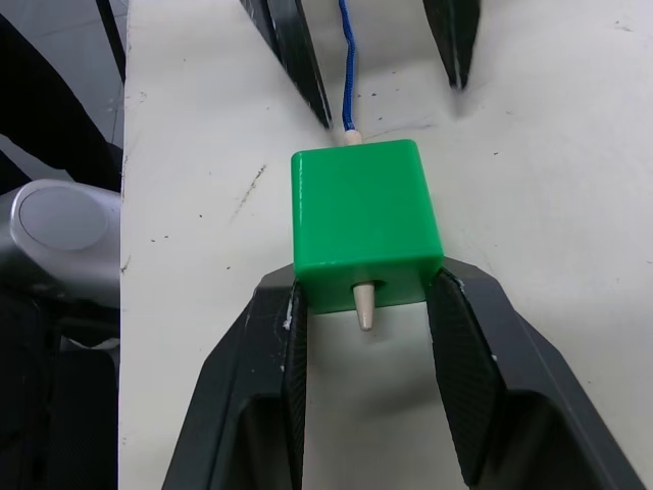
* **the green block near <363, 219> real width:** 2.9cm
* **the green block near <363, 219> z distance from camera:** 8.2cm
